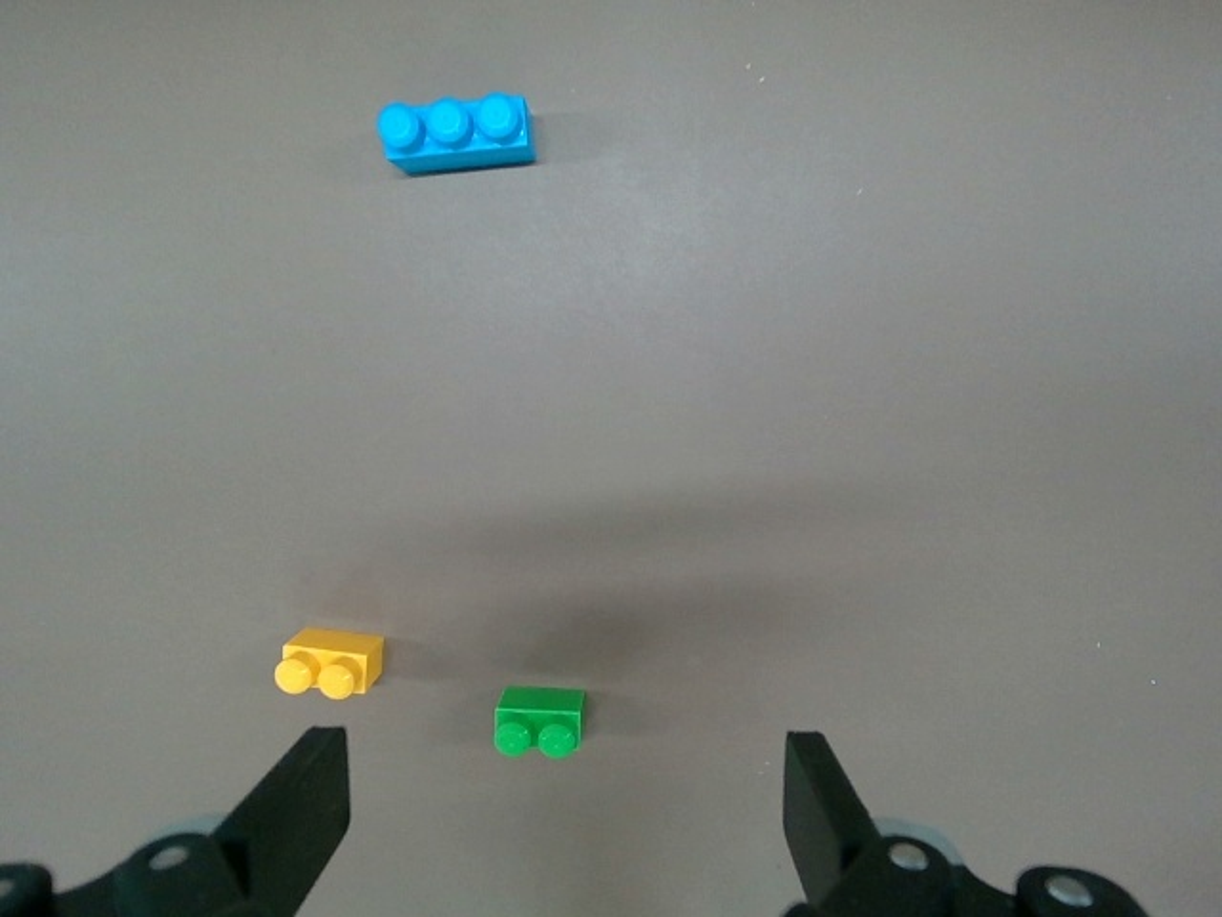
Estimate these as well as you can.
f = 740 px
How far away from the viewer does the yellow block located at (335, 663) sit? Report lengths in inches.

20.7 in

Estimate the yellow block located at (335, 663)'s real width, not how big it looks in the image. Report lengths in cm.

7.2 cm

